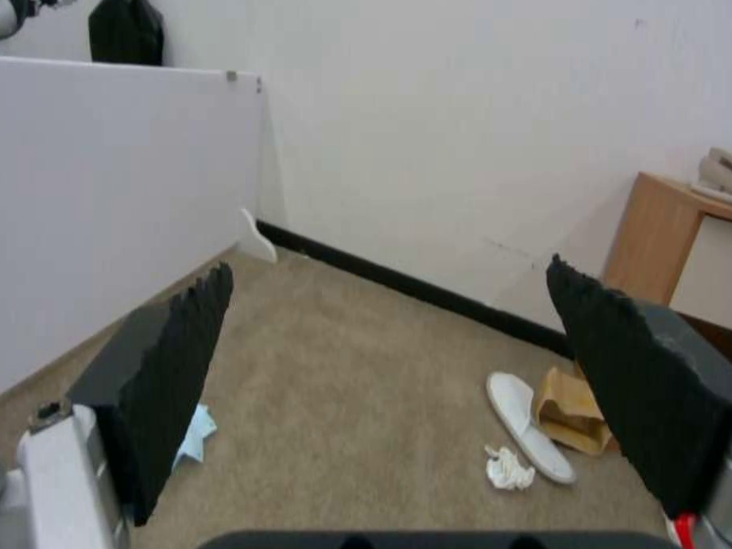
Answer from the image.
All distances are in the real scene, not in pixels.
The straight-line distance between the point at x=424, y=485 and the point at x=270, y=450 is 11 in.
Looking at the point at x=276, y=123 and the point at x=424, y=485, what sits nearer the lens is the point at x=424, y=485.
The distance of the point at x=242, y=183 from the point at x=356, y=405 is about 28 in.
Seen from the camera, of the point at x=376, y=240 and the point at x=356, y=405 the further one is the point at x=376, y=240.
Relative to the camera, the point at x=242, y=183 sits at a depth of 49 in.
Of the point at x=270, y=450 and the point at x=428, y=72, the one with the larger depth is the point at x=428, y=72.
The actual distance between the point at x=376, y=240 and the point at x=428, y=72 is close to 16 in.
